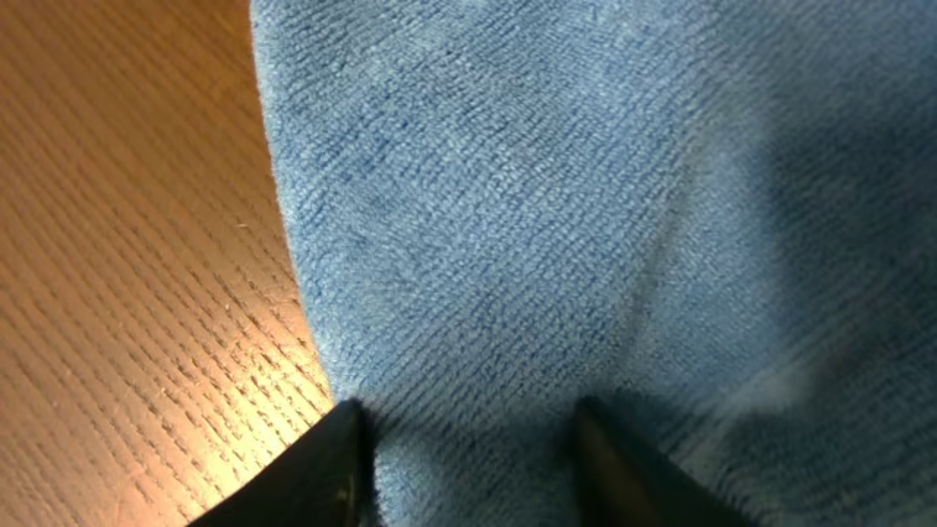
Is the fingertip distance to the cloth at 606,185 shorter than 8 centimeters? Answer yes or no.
Yes.

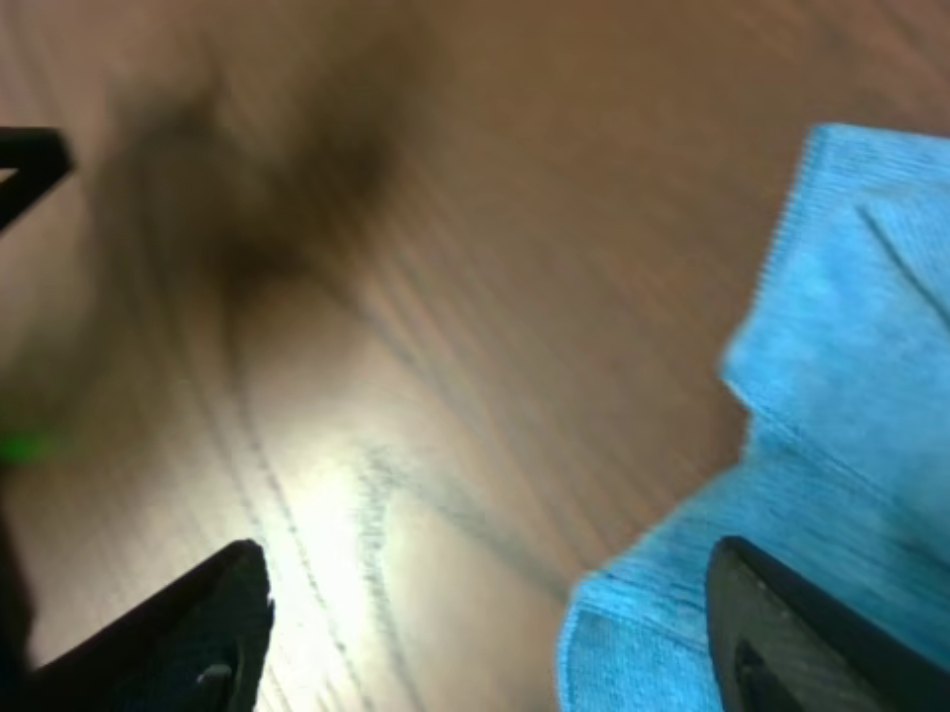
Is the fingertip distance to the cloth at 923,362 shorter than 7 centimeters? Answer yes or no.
No.

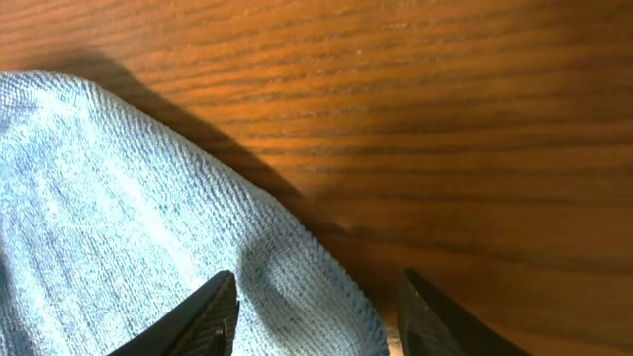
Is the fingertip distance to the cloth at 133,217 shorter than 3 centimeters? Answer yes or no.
No.

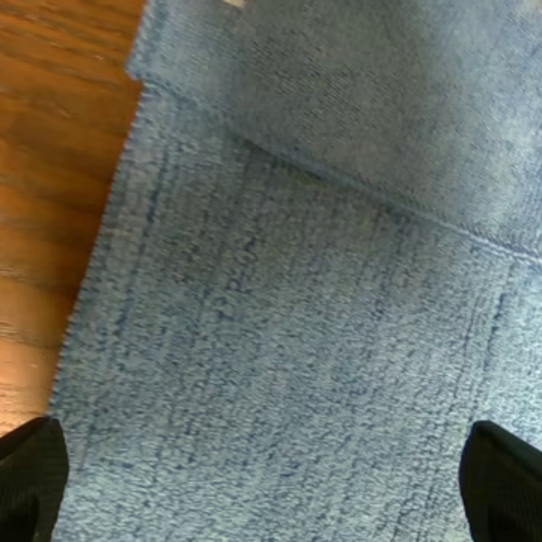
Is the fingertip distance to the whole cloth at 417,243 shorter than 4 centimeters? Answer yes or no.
No.

